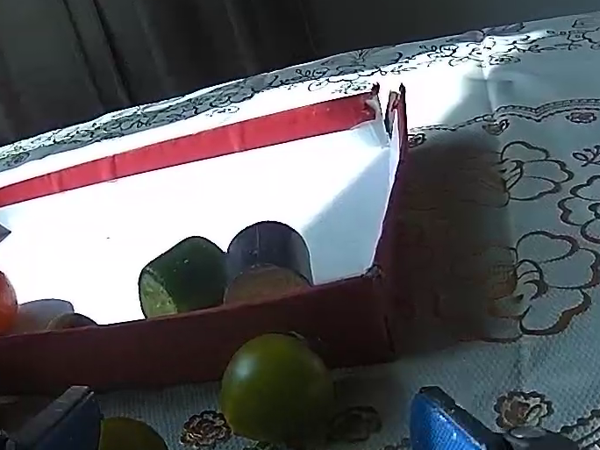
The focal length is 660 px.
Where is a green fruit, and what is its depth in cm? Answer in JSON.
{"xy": [279, 391], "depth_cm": 19.2}
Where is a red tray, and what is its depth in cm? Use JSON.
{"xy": [342, 316], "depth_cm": 21.6}
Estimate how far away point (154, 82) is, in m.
1.073
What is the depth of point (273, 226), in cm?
26.3
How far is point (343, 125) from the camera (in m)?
0.379
